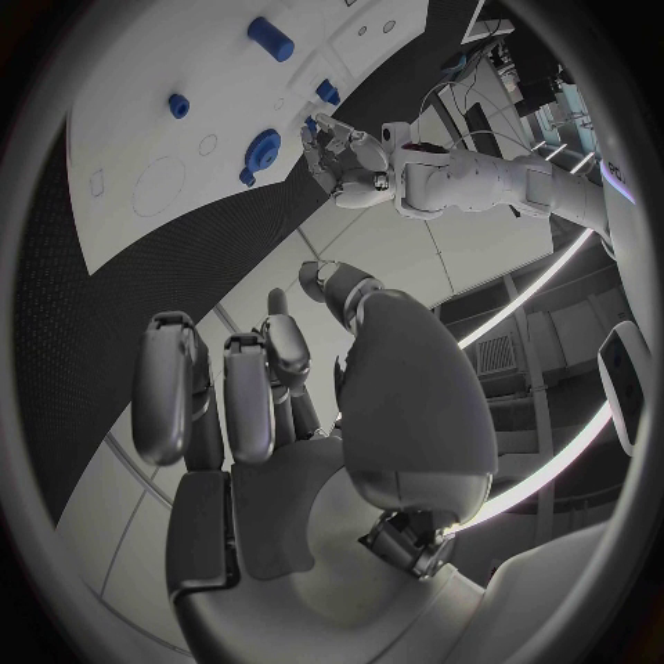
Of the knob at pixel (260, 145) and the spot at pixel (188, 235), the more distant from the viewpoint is the spot at pixel (188, 235).
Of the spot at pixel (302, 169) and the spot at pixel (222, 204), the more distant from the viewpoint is the spot at pixel (302, 169).
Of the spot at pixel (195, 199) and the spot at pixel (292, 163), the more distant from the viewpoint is the spot at pixel (292, 163).
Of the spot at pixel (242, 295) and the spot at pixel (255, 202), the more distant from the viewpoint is the spot at pixel (242, 295).
